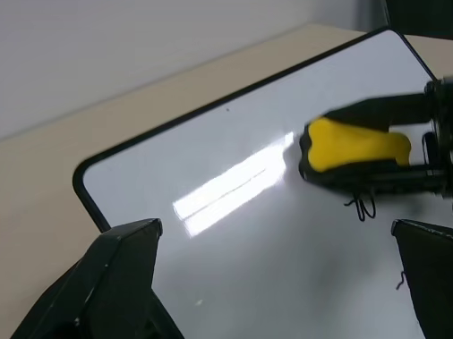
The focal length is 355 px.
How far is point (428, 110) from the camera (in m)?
0.193
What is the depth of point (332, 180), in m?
0.202
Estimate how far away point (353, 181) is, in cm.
19.7
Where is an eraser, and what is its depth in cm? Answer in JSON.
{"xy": [354, 148], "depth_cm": 20.4}
